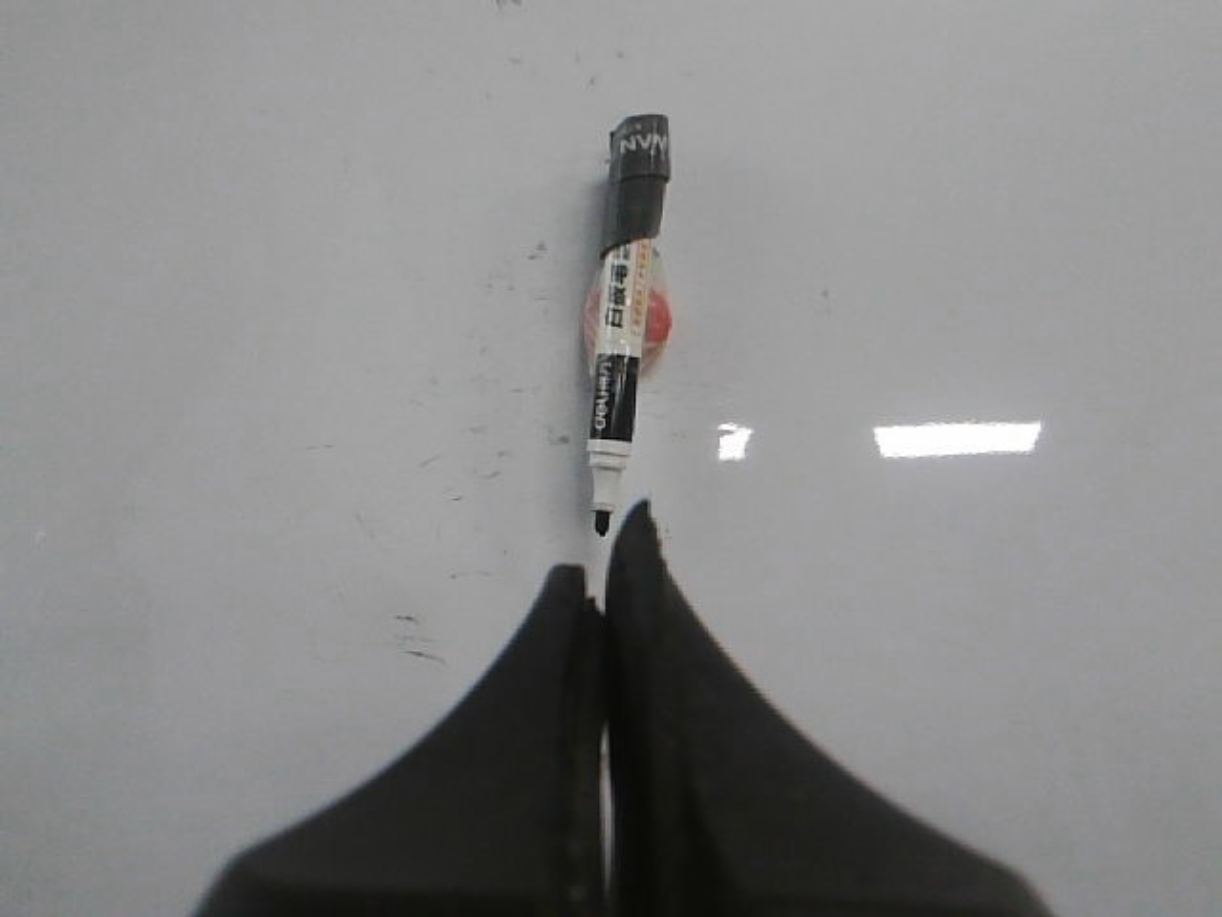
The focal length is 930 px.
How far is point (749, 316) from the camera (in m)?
0.330
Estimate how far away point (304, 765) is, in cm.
32.2
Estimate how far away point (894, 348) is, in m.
0.327
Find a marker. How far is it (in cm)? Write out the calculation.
Location: (642, 134)
Opposite edges: (605, 532), (644, 116)
Size in pixels = √((644 - 605)² + (532 - 116)²) = 418 px
True size ≈ 13.8 cm
Distance = focal length × true size / size in pixels = 930 × 13.8 / 418 = 30.7 cm
